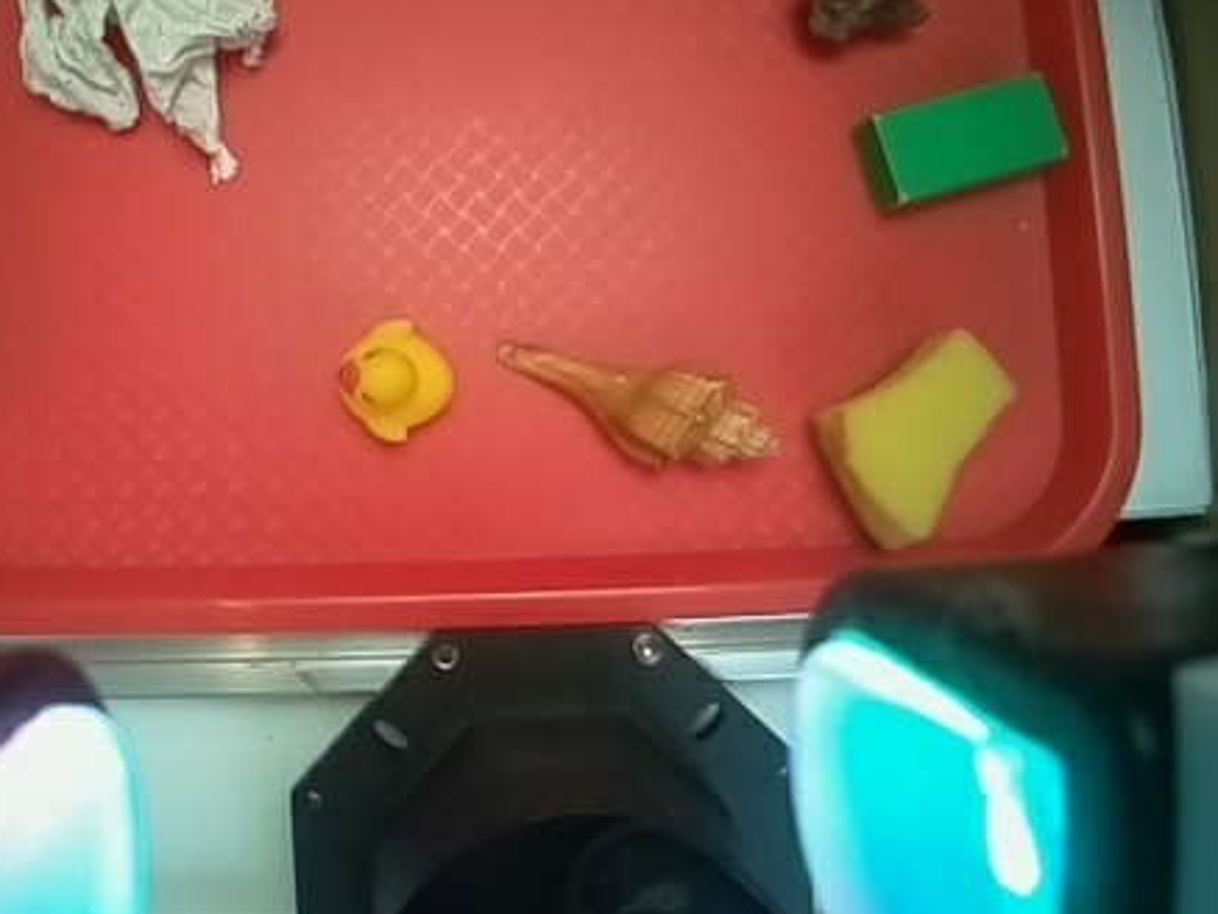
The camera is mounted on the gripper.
Checking: how far is the seashell @ (653, 402) from my camera right now?
Maybe 27.1 cm.

Checking: how far is the red tray @ (464, 564) from my camera right now?
Maybe 28.4 cm.

Checking: how far is the green block @ (960, 143) from my camera right now?
Maybe 28.4 cm.

Checking: how far is the rubber duck @ (391, 380) from my camera right now?
Maybe 27.6 cm.

Checking: how far is the yellow sponge @ (918, 436) from my camera right now?
Maybe 27.4 cm.

The green block @ (960, 143) — how wide is it in reality?
Approximately 3.0 cm.

